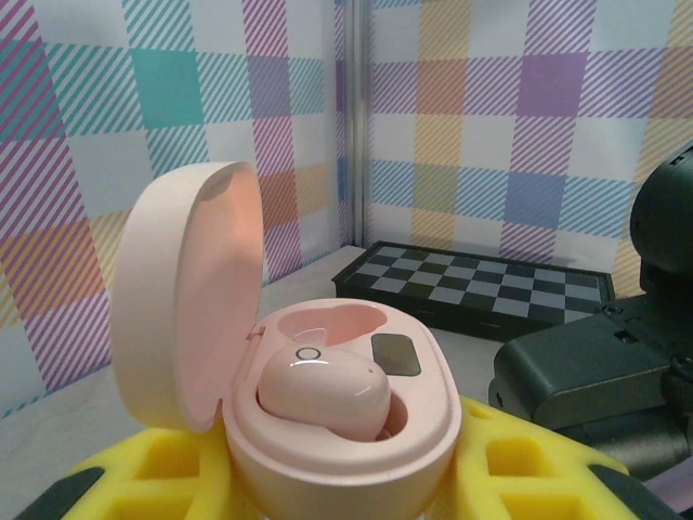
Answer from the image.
The estimated depth of the pink case at [336, 482] from the camera is five centimetres.
Weighing the point at [667, 269] against the point at [533, 93] for camera distance, the nearer is the point at [667, 269].
The point at [266, 338] sits nine centimetres from the camera.
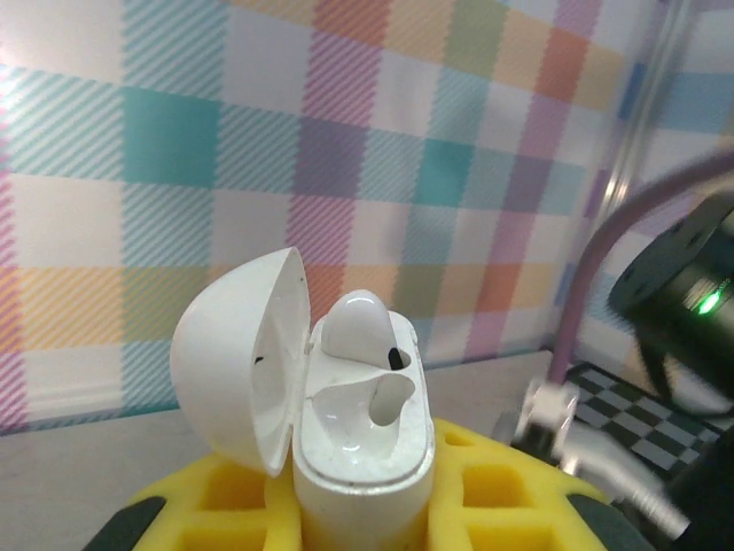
The estimated depth of the lid at [235, 357] from the camera is six centimetres.
Weighing the white charging case at [361, 460] against the point at [438, 341] for camera distance, the nearer is the white charging case at [361, 460].
The point at [169, 39] sits forty-one centimetres from the camera.
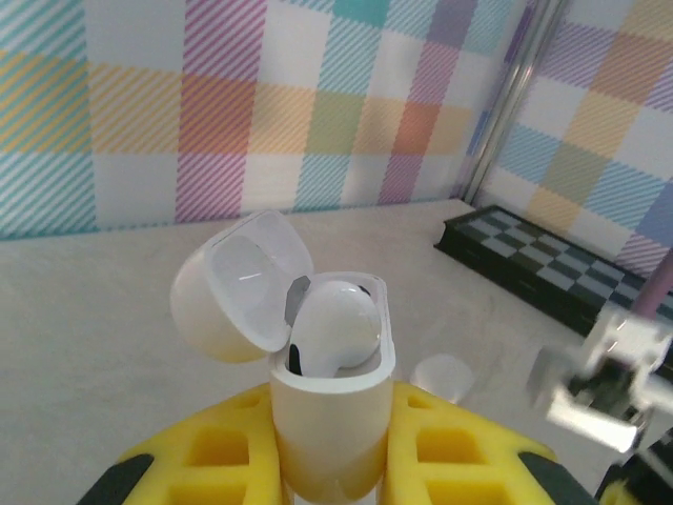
The estimated depth of the open charging case at [334, 405] from the camera is six centimetres.
Weighing the point at [368, 433] against the point at [201, 152] for camera distance, the nearer is the point at [368, 433].
The point at [320, 172] sits sixty-one centimetres from the camera.
